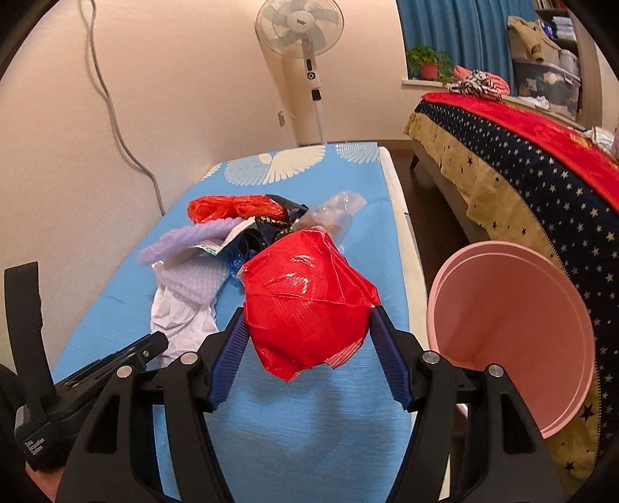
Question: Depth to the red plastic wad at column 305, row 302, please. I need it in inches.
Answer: 4.3

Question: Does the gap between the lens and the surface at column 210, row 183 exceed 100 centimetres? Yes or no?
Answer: No

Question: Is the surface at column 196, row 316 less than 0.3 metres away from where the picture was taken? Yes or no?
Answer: Yes

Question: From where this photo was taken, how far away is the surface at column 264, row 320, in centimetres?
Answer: 10.6

